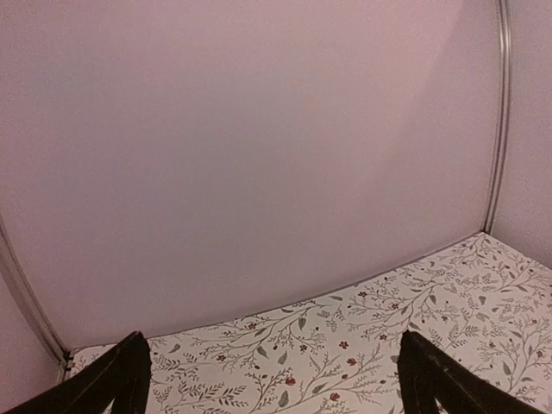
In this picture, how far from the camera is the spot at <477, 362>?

Roughly 36 cm.

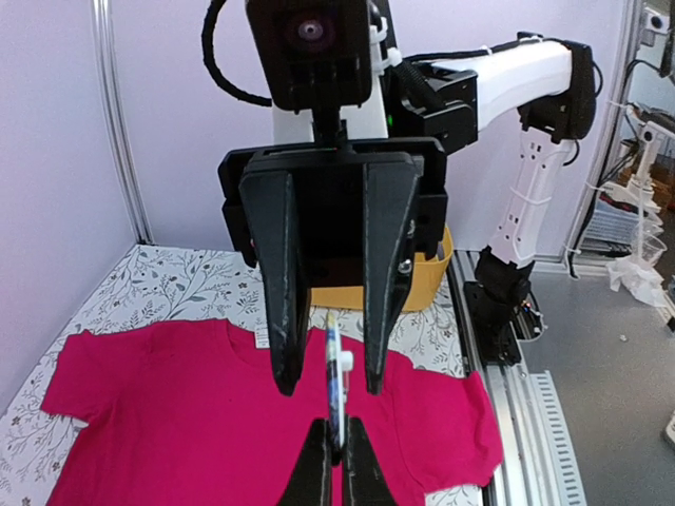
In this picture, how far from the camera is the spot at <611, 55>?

Roughly 48 cm.

